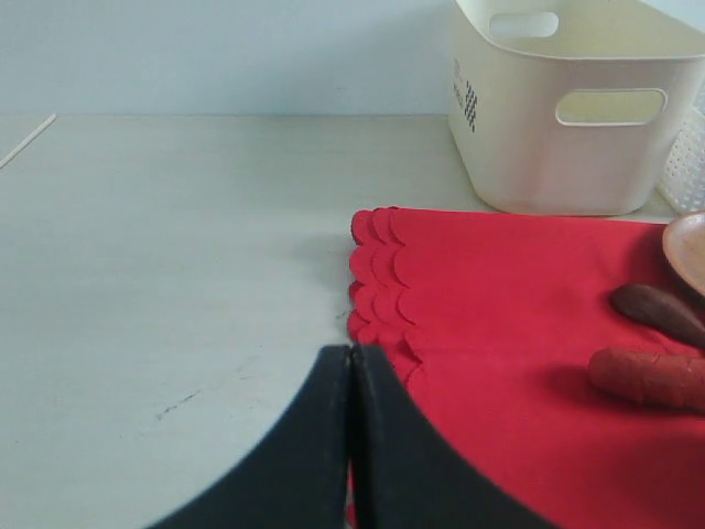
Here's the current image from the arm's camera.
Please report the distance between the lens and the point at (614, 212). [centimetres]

47.5 centimetres

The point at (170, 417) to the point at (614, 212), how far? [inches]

15.4 inches

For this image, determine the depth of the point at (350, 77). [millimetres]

641 millimetres

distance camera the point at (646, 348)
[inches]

13.7 inches

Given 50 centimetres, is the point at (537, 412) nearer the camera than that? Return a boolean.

True

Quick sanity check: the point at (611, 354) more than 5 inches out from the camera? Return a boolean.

True

